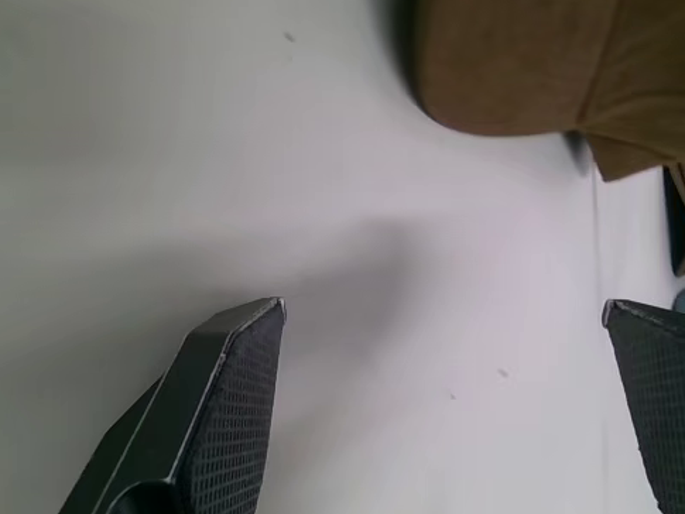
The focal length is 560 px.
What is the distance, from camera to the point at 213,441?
0.066 metres

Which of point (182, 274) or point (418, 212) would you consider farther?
point (418, 212)

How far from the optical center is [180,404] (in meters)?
0.064

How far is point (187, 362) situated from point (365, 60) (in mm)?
86

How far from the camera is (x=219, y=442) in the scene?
0.220ft

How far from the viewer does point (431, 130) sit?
152 millimetres

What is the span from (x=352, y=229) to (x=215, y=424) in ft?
0.215

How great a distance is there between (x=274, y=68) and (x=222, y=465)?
0.073 m

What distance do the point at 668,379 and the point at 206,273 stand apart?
2.84 inches

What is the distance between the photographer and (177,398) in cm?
6.5

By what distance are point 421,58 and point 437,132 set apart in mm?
23

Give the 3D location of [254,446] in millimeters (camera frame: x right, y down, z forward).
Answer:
(-12, 27, 78)

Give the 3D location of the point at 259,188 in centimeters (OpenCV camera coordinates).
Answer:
(-1.5, -1.3, 10.3)

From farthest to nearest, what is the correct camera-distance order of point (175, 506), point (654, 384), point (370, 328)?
point (370, 328) > point (654, 384) > point (175, 506)

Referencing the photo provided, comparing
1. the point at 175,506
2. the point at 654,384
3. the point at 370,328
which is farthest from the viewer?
the point at 370,328

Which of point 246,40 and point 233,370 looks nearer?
point 233,370

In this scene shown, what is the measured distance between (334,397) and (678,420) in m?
0.062

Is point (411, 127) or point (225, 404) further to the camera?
point (411, 127)

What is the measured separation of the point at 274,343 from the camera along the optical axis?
90mm

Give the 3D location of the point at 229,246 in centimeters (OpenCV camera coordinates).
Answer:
(-1.9, -0.2, 9.7)

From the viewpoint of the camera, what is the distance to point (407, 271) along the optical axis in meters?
0.140

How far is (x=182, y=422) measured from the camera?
0.062 m

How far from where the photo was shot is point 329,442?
4.33 inches
